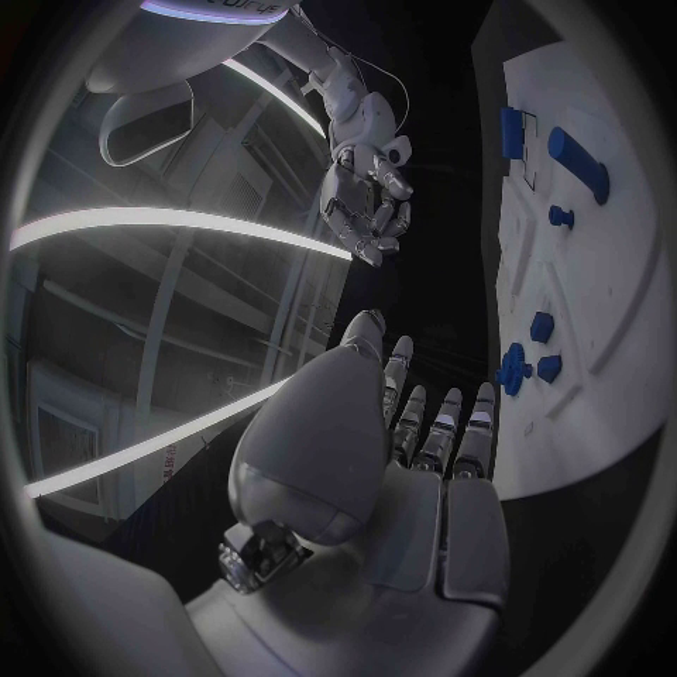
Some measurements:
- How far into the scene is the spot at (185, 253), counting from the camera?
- Roughly 1.89 m.
